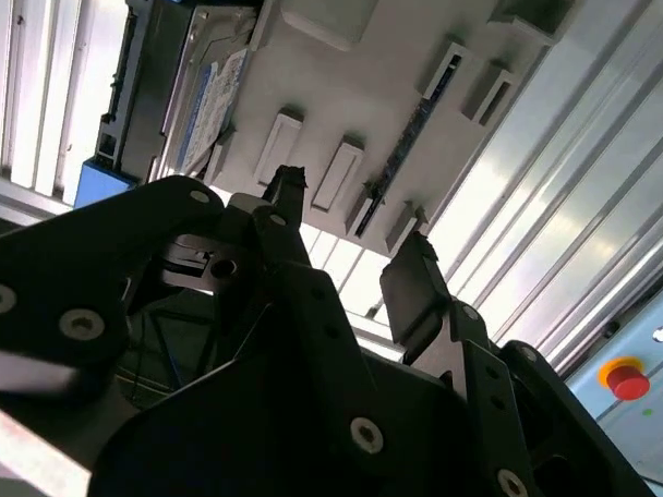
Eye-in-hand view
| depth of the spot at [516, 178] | 32.9 cm |
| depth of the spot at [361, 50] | 27.7 cm |
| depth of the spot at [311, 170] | 31.6 cm |
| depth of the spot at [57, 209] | 34.1 cm |
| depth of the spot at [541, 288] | 37.7 cm |
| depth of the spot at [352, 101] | 29.3 cm |
